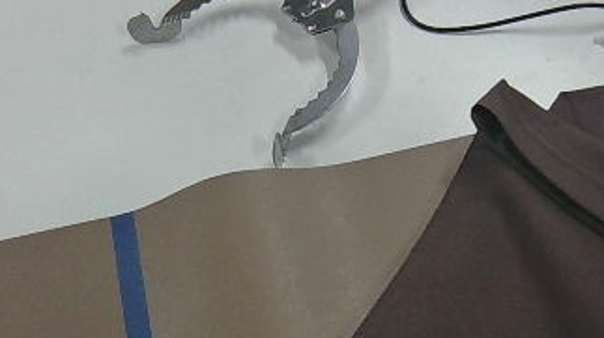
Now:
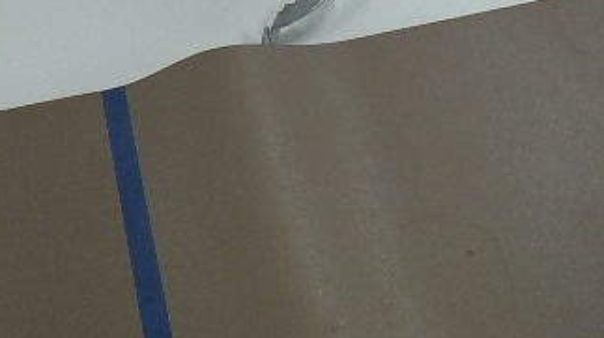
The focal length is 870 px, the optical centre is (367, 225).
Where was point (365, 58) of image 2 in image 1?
[370, 181]
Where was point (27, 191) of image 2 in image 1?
[35, 322]
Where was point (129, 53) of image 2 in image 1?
[144, 158]
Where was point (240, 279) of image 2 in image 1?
out of view
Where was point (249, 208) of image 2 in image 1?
out of view
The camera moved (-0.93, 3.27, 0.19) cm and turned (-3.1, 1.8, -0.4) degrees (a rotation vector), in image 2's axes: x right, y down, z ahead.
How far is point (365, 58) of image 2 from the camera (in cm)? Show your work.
Same point in image 1: (370, 181)
Lens distortion: small
Corrected for the turn = (370, 181) rotated by (3.1, -1.8, 0.4) degrees = (343, 134)
Shift in y = 134 − 58 = 76 px
Pixels from centre = 134 − 225 = -91 px
Depth = (focal length × move down − pixels from centre × move ahead) ÷ shift = (870 × 3.27 − (-91) × 0.19) ÷ 76 = (2844.9 − (-17.29)) ÷ 76 = 2862.19 ÷ 76 = 37.7 cm
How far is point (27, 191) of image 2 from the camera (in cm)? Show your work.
Same point in image 1: (35, 322)
Lens distortion: small
Corrected for the turn = (35, 322) rotated by (3.1, -1.8, 0.4) degrees = (4, 273)
Shift in y = 273 − 191 = 82 px
Pixels from centre = 273 − 225 = 48 px
Depth = (focal length × move down − pixels from centre × move ahead) ÷ shift = (870 × 3.27 − 48 × 0.19) ÷ 82 = (2844.9 − 9.12) ÷ 82 = 2835.78 ÷ 82 = 34.6 cm
